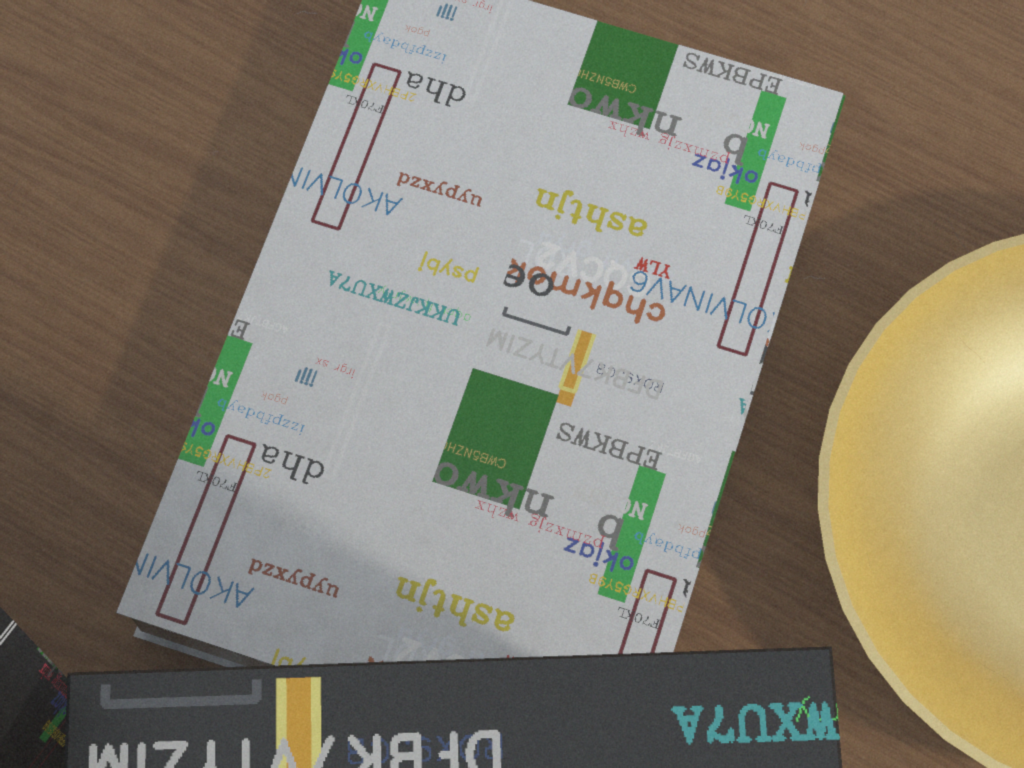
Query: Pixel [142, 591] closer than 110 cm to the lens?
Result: yep
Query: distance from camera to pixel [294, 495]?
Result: about 61.3 cm
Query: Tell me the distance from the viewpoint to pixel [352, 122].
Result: about 65.2 cm
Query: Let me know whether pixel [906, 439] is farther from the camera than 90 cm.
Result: nope
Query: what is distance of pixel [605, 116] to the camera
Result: about 65.3 cm
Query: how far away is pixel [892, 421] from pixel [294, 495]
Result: about 17.8 cm
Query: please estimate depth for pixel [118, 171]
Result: about 68.0 cm
